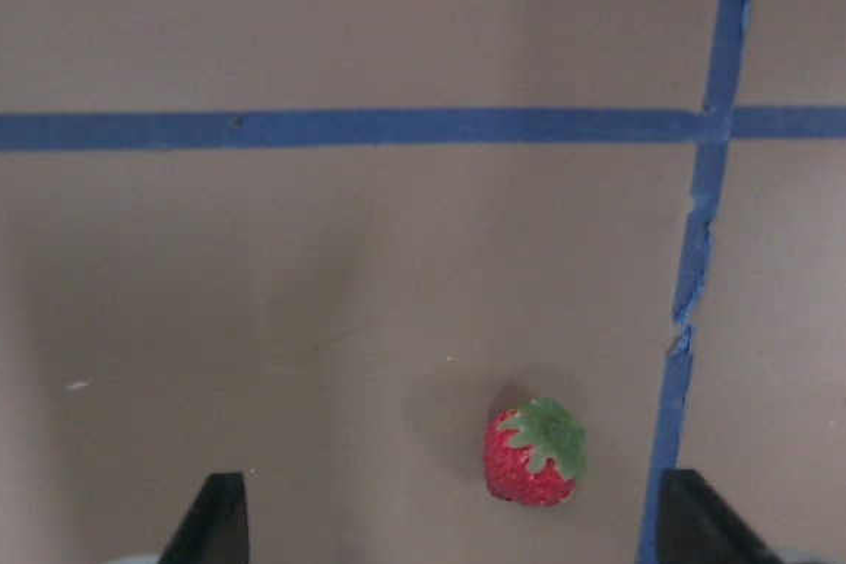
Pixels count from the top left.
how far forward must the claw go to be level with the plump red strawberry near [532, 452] About 3.9 centimetres.
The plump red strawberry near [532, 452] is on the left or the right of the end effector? Right.
